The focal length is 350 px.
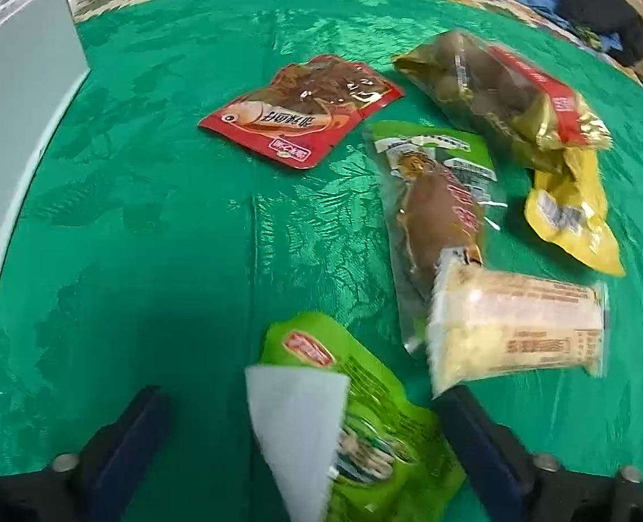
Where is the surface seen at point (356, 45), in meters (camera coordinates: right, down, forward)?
(0.030, -0.171, 0.235)

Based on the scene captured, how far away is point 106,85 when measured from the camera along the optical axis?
8.00 inches

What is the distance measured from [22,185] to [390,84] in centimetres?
23.6

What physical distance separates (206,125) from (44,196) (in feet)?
0.338

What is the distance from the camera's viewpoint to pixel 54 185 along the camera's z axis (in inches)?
5.97

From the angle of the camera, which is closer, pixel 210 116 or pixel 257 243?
pixel 257 243

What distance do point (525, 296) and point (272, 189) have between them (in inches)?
4.42

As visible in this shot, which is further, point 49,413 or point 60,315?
point 60,315

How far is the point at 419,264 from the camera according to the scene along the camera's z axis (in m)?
0.124

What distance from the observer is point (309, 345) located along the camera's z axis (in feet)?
0.356

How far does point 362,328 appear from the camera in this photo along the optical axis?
0.123 m

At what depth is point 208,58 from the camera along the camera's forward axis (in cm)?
21.7

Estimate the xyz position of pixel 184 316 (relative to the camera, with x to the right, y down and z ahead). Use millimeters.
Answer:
(-51, 20, 121)

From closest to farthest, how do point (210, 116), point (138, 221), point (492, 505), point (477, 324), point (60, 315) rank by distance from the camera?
1. point (492, 505)
2. point (477, 324)
3. point (60, 315)
4. point (138, 221)
5. point (210, 116)

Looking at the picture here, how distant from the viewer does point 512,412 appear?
0.360 feet

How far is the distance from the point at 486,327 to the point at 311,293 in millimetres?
64

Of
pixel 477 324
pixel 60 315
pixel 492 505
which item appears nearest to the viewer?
pixel 492 505

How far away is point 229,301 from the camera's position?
0.125 m

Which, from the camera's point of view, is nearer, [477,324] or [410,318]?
[477,324]

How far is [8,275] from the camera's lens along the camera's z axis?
0.123m

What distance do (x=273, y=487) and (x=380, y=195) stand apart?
12.6 centimetres

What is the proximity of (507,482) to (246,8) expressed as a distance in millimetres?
394

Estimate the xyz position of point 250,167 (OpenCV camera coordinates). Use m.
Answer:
(-0.033, -0.045, 0.159)
